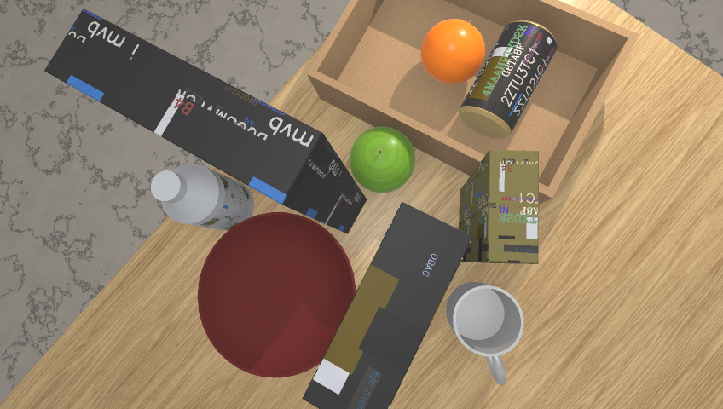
The camera is separated from the box near (209, 119) by 0.264 meters.
The bowl near (274, 294) appears at a camera distance of 0.523 meters.
In this photo, of point (338, 350) and the mug near (486, 322), the more distant one is the mug near (486, 322).
The distance from the camera to point (593, 81) is 0.501 meters.
In camera coordinates, point (348, 62) has a depth of 0.555 meters.
As the crow flies, the bowl near (274, 294) to point (338, 350) is 0.230 meters.
